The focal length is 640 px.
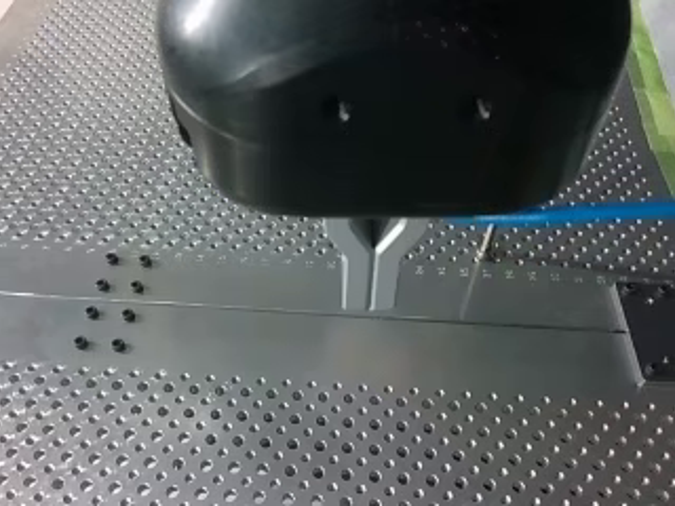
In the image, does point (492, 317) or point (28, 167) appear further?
point (28, 167)

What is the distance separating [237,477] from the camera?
44.5 cm

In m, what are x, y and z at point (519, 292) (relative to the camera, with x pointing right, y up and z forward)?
(0.160, -0.034, 0.567)

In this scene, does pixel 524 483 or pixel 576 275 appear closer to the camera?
pixel 524 483

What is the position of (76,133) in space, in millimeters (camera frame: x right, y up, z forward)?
(-280, 128, 689)

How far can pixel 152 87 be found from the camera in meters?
0.748

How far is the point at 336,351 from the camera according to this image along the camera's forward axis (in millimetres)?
519

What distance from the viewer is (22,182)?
0.636 metres

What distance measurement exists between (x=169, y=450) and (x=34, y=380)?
0.409 feet

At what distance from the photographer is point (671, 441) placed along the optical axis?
1.572 feet

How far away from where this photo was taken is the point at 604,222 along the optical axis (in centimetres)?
62.6

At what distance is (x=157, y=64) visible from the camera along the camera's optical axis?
2.557 ft

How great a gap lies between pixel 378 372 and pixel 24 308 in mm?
302

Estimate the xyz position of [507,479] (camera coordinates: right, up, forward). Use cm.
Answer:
(12.0, -16.0, 45.3)

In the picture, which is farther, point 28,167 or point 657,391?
point 28,167

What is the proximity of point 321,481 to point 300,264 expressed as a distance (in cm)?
20.2

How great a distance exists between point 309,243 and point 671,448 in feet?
1.097

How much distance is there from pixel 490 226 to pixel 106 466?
1.220 ft

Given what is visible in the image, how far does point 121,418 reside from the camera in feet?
1.553

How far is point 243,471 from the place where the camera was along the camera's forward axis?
44.9 cm

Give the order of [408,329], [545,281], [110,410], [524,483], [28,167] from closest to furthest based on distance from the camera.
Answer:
[524,483] → [110,410] → [408,329] → [545,281] → [28,167]

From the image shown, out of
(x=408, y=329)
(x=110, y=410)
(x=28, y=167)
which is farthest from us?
(x=28, y=167)

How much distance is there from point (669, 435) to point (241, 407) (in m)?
0.319
